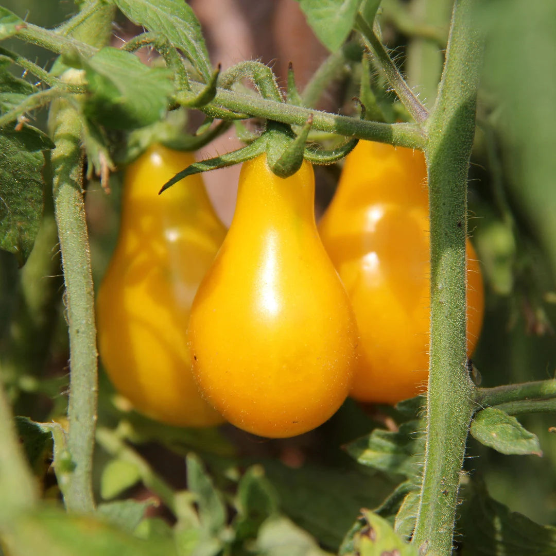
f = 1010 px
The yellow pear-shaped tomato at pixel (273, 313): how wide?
~26 mm.
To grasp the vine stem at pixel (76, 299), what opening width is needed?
~5 mm.
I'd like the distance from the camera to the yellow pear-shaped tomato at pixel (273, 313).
~158 mm.
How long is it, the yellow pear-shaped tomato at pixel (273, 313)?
~45 mm.
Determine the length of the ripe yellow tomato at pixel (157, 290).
~51 mm.
